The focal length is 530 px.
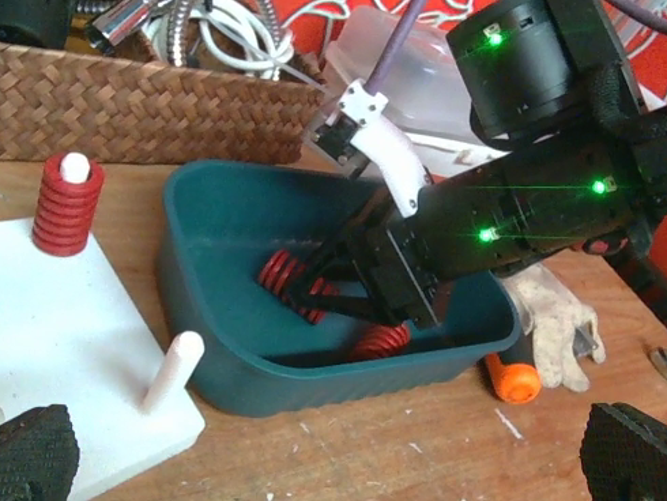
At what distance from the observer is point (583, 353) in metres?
0.505

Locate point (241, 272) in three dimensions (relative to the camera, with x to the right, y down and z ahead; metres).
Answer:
(-0.064, 0.016, 0.372)

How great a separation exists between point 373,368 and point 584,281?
1.518 ft

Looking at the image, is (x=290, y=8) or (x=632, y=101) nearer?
(x=632, y=101)

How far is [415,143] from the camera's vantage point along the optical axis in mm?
519

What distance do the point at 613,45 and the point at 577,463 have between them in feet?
1.014

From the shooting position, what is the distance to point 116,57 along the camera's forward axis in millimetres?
360

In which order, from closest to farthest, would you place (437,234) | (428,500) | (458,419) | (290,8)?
(437,234)
(428,500)
(458,419)
(290,8)

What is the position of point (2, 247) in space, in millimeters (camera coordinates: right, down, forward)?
(-180, -2, 282)

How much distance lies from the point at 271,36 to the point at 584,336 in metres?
0.398

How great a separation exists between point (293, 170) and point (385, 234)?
0.412 feet

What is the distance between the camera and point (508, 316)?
385 mm

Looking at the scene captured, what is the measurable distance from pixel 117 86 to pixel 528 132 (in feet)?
0.834

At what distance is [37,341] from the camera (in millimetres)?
256

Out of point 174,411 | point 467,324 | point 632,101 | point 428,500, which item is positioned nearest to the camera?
point 632,101

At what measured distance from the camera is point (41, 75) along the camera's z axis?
310 mm

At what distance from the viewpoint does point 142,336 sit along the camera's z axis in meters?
0.285

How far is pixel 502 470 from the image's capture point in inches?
14.29

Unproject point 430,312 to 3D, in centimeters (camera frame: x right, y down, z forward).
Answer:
(5.2, 3.3, 28.8)

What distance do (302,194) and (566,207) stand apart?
0.195 metres

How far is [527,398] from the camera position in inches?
15.65

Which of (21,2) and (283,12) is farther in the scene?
(283,12)

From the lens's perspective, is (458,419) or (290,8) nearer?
(458,419)
